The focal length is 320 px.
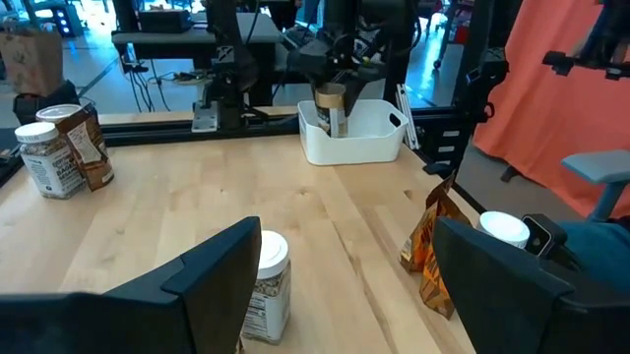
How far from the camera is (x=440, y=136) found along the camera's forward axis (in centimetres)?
80.3

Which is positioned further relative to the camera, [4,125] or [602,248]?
[4,125]

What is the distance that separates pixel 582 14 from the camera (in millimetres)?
1595

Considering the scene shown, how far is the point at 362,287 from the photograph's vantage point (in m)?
0.366

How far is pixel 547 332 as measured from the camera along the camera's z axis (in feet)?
0.198

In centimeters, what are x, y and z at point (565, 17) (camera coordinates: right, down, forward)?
(130.9, -86.3, 166.7)

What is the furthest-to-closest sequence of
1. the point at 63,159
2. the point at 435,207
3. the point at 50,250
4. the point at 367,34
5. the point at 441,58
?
the point at 441,58 > the point at 367,34 > the point at 63,159 > the point at 50,250 > the point at 435,207

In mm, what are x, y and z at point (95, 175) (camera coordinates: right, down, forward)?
(-346, -8, 493)

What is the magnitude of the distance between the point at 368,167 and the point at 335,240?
0.697 ft

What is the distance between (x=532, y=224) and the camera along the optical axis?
1.331 feet

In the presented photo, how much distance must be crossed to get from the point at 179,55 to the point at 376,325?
0.885m

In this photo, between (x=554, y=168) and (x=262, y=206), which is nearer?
(x=262, y=206)

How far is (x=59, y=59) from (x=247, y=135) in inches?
89.11

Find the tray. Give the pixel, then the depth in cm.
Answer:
[356, 149], 59.2 cm

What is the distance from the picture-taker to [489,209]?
1815mm

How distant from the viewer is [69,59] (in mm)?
4060

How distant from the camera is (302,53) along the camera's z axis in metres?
0.526

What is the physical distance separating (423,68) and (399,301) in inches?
161.04
